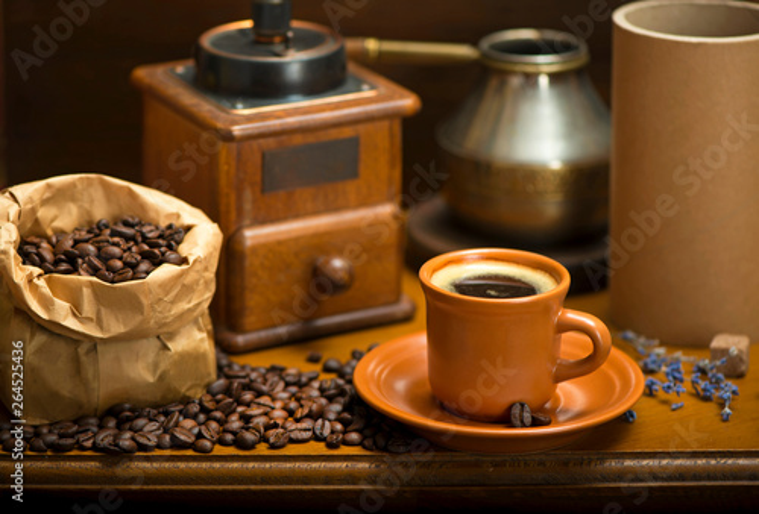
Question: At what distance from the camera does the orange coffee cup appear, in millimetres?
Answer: Approximately 749 millimetres.

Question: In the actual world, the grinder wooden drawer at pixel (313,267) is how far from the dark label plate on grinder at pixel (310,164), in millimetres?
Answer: Approximately 53 millimetres.

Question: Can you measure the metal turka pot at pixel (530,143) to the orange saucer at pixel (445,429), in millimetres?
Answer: Approximately 216 millimetres.

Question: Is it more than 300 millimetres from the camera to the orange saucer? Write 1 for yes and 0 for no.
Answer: 1

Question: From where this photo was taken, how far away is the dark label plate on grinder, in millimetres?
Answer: Approximately 852 millimetres.

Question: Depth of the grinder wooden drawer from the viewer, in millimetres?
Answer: Approximately 868 millimetres.

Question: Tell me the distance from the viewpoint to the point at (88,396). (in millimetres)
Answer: Approximately 776 millimetres.

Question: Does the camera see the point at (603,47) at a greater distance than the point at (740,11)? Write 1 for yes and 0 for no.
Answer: 1

